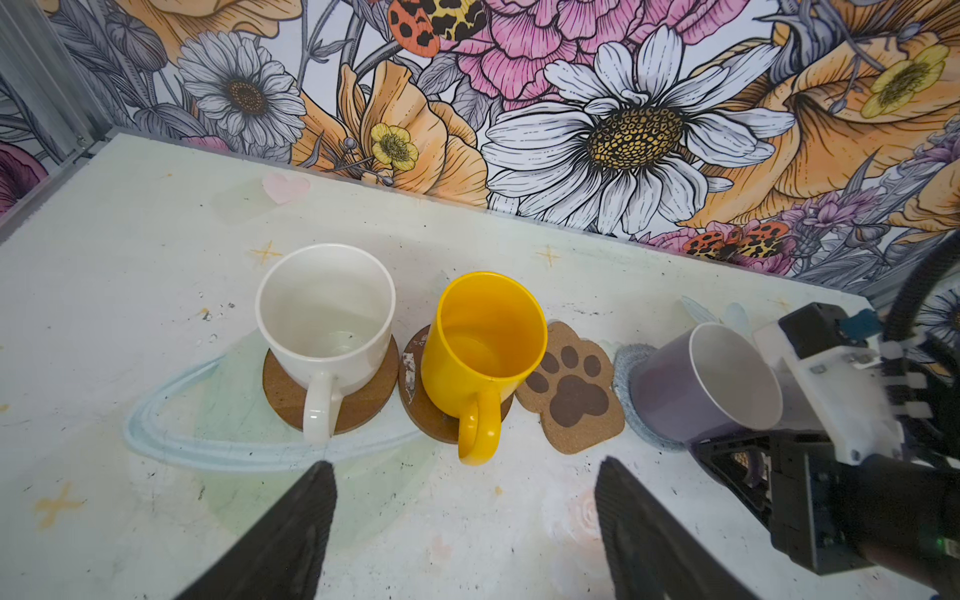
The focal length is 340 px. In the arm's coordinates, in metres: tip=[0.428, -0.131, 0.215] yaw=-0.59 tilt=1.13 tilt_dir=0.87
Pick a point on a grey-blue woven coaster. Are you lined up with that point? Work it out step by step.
Grey-blue woven coaster: pixel (625, 374)
Spot straight below the gripper: (401, 535)
Error right in the picture ≈ 0.226 m
Error up in the picture ≈ 0.135 m
Picture right, in the arm's axes = (cos(yaw), sin(yaw)) = (cos(-0.59), sin(-0.59)) = (0.831, -0.556)
Picture up, in the arm's axes = (-sin(yaw), cos(yaw)) = (0.556, 0.831)
Move = error right × picture right + error up × picture up = 0.226 × (0.831, -0.556) + 0.135 × (0.556, 0.831) = (0.263, -0.013) m
New position = tip + move = (0.428, -0.131) + (0.263, -0.013) = (0.691, -0.144) m
Distance to move = √(0.263² + (-0.013)²) = 0.263 m
Lined up (within 0.02 m)? 0.263 ≥ 0.02, so no
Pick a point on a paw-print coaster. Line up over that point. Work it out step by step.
Paw-print coaster: pixel (571, 389)
Spot straight below the gripper: (401, 535)
Error right in the picture ≈ 0.157 m
Error up in the picture ≈ 0.114 m
Picture right, in the arm's axes = (cos(yaw), sin(yaw)) = (cos(-0.59), sin(-0.59)) = (0.831, -0.556)
Picture up, in the arm's axes = (-sin(yaw), cos(yaw)) = (0.556, 0.831)
Move = error right × picture right + error up × picture up = 0.157 × (0.831, -0.556) + 0.114 × (0.556, 0.831) = (0.194, 0.007) m
New position = tip + move = (0.428, -0.131) + (0.194, 0.007) = (0.622, -0.124) m
Distance to move = √(0.194² + 0.007²) = 0.194 m
Lined up already (within 0.02 m)? 0.194 ≥ 0.02, so no
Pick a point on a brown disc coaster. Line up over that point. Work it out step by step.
Brown disc coaster: pixel (358, 405)
Spot straight below the gripper: (401, 535)
Error right in the picture ≈ -0.045 m
Error up in the picture ≈ 0.082 m
Picture right, in the arm's axes = (cos(yaw), sin(yaw)) = (cos(-0.59), sin(-0.59)) = (0.831, -0.556)
Picture up, in the arm's axes = (-sin(yaw), cos(yaw)) = (0.556, 0.831)
Move = error right × picture right + error up × picture up = -0.045 × (0.831, -0.556) + 0.082 × (0.556, 0.831) = (0.008, 0.093) m
New position = tip + move = (0.428, -0.131) + (0.008, 0.093) = (0.436, -0.038) m
Distance to move = √(0.008² + 0.093²) = 0.093 m
Lined up already (within 0.02 m)? 0.093 ≥ 0.02, so no
